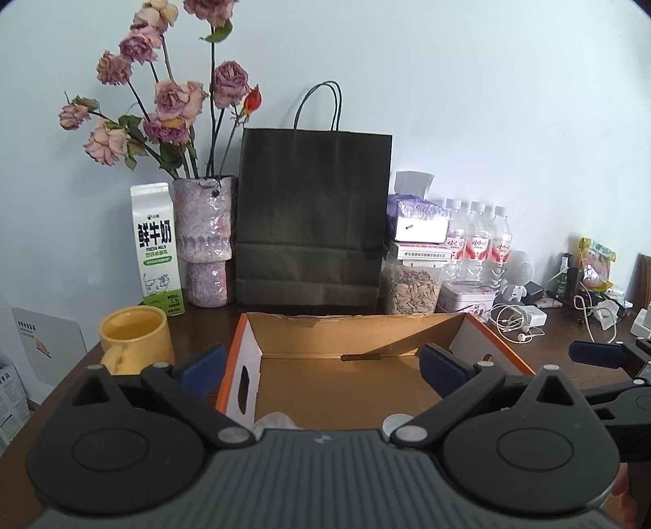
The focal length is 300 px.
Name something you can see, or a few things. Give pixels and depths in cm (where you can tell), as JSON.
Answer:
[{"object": "dark table", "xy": [195, 322], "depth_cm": 49.2}, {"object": "open cardboard box", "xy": [494, 350], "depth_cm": 34.4}, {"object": "pale crumpled wad", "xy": [274, 421]}, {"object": "white bottle cap", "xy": [394, 422]}, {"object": "yellow mug", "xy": [136, 340], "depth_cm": 28.8}]

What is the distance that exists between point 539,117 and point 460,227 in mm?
377

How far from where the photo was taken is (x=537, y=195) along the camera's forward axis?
597mm

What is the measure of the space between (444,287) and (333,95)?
1.424 feet

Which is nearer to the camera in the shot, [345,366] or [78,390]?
[78,390]

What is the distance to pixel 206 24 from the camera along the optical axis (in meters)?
0.45

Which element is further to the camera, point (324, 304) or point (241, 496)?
point (324, 304)

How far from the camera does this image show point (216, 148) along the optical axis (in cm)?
53.2

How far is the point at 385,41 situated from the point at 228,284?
0.59 meters

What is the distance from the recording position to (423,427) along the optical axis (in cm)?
6.2

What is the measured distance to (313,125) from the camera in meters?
0.54

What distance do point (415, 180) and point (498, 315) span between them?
12.94 inches

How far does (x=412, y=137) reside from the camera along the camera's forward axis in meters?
0.56

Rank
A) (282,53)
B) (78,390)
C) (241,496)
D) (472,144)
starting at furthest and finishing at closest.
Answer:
(472,144), (282,53), (78,390), (241,496)

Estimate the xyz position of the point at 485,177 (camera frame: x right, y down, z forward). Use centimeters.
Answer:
(36.1, -21.0, 58.4)

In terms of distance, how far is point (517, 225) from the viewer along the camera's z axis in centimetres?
62.1

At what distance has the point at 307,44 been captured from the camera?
48.5 centimetres

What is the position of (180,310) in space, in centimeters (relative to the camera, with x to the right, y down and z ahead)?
(-26.0, 7.1, 50.9)
